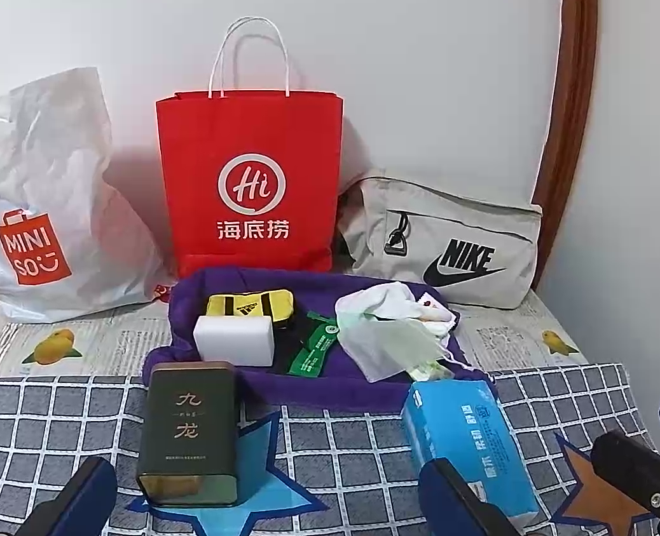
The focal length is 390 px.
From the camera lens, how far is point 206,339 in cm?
39.0

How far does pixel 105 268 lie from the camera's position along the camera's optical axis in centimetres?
42.5

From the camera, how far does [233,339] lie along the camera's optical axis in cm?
39.3

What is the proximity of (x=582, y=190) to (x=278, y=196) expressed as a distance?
0.62 metres

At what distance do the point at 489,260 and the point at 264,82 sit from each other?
42.9 centimetres

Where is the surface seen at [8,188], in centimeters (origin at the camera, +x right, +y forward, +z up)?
(-34.1, 31.9, 11.1)

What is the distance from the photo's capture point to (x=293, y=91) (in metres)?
0.56

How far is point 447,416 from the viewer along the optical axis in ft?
1.07

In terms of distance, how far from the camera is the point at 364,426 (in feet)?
1.22

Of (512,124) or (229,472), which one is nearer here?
(229,472)

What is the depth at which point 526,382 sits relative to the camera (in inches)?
17.52

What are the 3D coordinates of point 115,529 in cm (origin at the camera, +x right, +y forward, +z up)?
(-17.2, 22.9, -20.9)

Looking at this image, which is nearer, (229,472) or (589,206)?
(229,472)

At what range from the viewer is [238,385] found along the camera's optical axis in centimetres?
35.9

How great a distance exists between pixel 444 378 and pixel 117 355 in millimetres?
382

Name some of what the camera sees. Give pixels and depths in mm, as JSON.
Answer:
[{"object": "purple cloth", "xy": [312, 385], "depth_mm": 370}, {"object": "yellow pouch", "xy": [252, 306], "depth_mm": 480}, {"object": "dark green tea tin", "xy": [189, 433], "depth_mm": 270}, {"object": "Miniso bag", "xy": [46, 209], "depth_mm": 347}, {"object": "green tag", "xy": [312, 350], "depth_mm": 446}, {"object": "red paper bag", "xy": [252, 179], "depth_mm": 487}]

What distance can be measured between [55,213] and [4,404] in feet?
0.73

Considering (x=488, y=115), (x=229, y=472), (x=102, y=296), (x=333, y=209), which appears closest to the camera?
(x=229, y=472)
